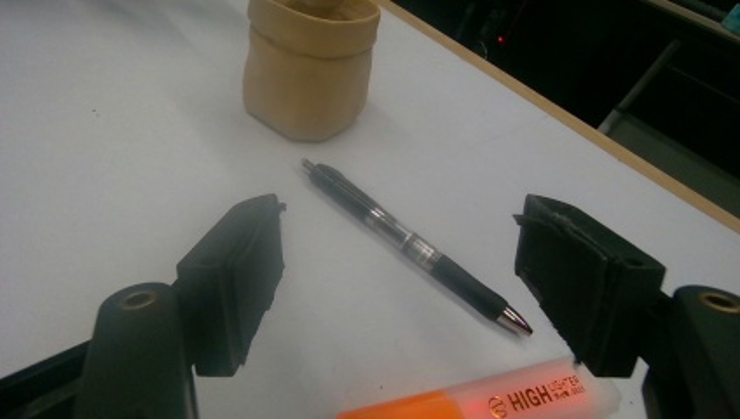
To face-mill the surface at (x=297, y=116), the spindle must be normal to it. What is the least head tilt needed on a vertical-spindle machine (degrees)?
Approx. 89 deg
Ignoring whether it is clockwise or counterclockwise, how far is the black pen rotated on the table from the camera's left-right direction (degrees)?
Approx. 39 deg
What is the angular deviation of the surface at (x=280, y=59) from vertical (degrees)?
Approx. 1 deg
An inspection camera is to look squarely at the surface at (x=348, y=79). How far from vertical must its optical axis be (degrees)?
Approx. 88 deg
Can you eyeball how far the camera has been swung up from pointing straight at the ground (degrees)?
Approx. 48 deg
